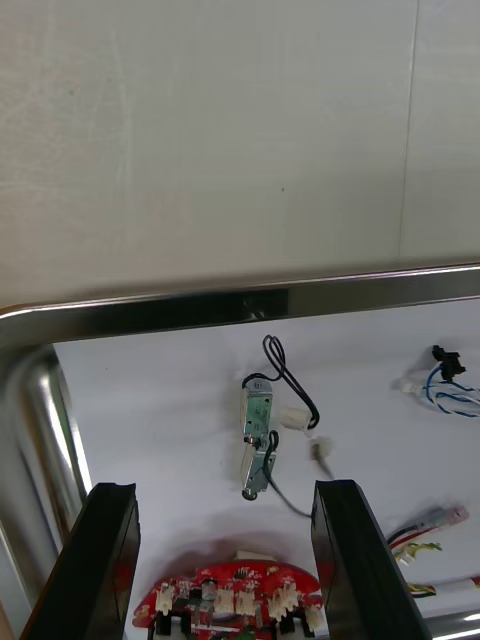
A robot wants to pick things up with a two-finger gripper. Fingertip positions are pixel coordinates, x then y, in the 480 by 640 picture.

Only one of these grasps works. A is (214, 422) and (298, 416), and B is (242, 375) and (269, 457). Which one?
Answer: A

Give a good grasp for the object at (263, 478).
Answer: [[193, 443], [317, 413]]

